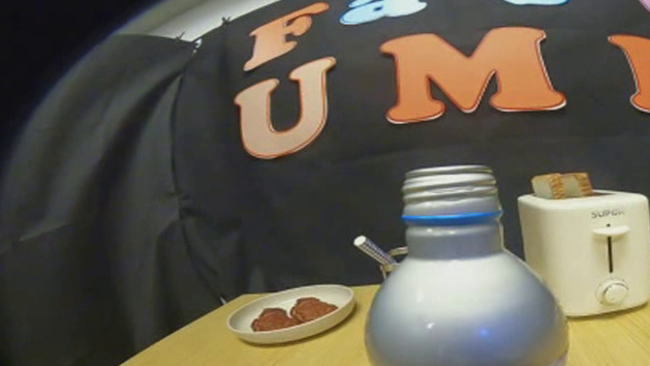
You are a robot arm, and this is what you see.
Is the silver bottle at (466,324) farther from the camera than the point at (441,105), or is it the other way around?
The point at (441,105) is farther.

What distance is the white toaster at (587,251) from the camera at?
It's roughly 0.254 m from the lens.

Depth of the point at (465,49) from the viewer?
About 0.652 m from the camera.

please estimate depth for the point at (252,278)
0.918 m, roughly.

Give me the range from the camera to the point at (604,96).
Estimated at 0.506 m.

